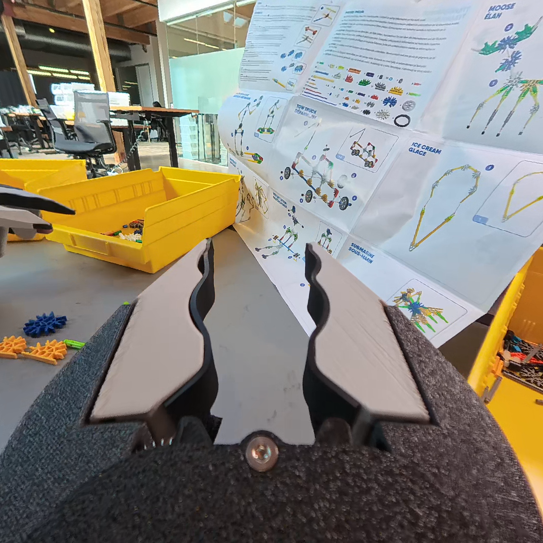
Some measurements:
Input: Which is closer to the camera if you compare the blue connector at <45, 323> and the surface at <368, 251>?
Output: The blue connector at <45, 323>.
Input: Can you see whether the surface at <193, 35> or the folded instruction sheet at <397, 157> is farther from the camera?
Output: The surface at <193, 35>.
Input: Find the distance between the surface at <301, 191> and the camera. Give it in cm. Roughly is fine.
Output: 44cm.
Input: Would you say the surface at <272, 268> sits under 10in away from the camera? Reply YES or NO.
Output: NO.
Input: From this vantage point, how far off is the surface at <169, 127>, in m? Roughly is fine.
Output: 3.11m.
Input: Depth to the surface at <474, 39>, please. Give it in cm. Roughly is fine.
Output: 31cm.
